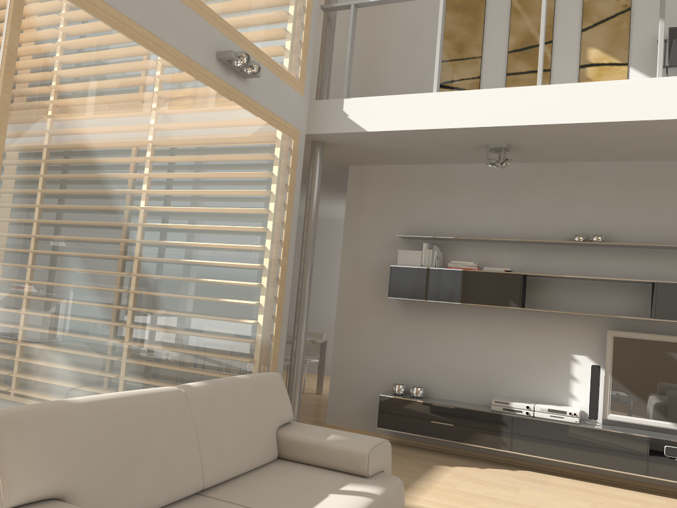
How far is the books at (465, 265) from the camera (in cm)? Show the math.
Endpoints: (447, 264), (479, 266)
True span ≈ 29.3 cm
Span in the image = √((479 − 447)² + (266 − 264)²) = 32 px
Focal length ≈ 590 px
Depth = focal length × true span ÷ span in the image = 590 × 29.3 ÷ 32 = 540.2 cm
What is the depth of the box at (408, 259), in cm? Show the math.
Endpoints: (397, 257), (421, 258)
True span ≈ 23.0 cm
Span in the image = √((421 − 397)² + (258 − 257)²) = 24 px
Depth = focal length × true span ÷ span in the image = 590 × 23.0 ÷ 24 = 565.4 cm
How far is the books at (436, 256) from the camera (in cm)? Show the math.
Endpoints: (437, 246), (434, 267)
True span ≈ 20.2 cm
Span in the image = √((437 − 434)² + (267 − 246)²) = 21 px
Depth = focal length × true span ÷ span in the image = 590 × 20.2 ÷ 21 = 567.5 cm
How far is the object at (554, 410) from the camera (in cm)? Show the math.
Endpoints: (534, 408), (579, 413)
True span ≈ 38.3 cm
Span in the image = √((579 − 534)² + (413 − 408)²) = 45 px
Depth = focal length × true span ÷ span in the image = 590 × 38.3 ÷ 45 = 502.2 cm
